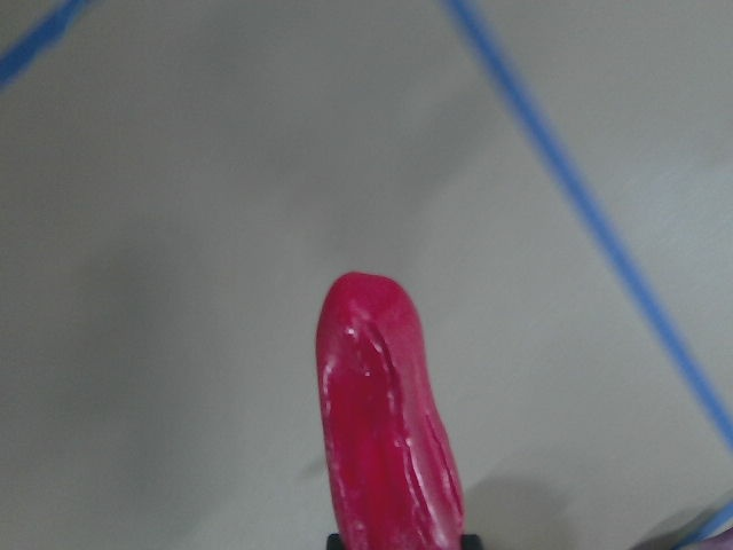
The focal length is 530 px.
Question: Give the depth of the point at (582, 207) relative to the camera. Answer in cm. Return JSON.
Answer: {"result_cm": 23.7}

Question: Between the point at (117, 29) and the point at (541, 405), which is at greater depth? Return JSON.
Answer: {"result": "point at (541, 405)"}

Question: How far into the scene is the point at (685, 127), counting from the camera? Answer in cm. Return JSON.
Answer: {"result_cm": 23.2}

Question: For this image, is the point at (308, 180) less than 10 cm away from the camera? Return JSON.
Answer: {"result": false}

